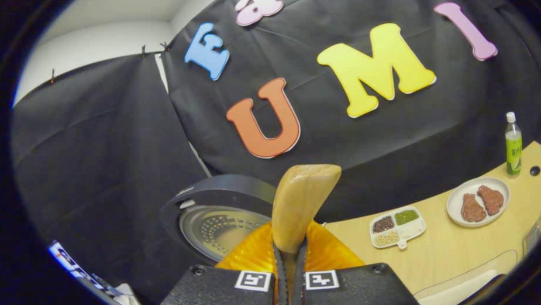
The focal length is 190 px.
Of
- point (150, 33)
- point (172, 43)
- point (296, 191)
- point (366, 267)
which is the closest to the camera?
point (366, 267)

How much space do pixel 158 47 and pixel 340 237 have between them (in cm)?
147.1

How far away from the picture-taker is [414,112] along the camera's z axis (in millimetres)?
473

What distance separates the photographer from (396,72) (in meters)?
0.464

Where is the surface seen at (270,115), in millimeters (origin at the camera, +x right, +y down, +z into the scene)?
(-1, -161, 710)

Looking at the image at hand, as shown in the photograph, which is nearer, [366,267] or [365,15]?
[366,267]

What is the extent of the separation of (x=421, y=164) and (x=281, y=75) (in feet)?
2.070

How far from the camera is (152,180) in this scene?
708 millimetres

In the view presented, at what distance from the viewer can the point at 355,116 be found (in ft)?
1.899

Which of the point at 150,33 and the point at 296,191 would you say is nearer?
the point at 296,191

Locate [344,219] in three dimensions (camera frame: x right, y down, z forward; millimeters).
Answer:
(295, 310, 683)

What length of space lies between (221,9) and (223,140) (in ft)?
2.495

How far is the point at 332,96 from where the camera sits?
0.595 meters

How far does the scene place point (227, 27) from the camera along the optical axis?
67.3cm

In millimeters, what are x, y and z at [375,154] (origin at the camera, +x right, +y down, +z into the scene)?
(355, 10, 573)

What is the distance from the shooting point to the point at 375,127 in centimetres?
55.7

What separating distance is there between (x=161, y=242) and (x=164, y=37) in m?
2.159

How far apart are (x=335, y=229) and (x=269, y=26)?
0.919 m

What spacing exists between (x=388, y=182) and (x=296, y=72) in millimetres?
561

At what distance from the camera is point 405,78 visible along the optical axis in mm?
456

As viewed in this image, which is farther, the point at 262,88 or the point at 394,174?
the point at 262,88

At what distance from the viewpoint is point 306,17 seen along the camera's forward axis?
53.1 centimetres

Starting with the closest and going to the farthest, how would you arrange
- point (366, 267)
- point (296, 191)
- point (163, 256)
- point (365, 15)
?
point (366, 267) → point (296, 191) → point (365, 15) → point (163, 256)
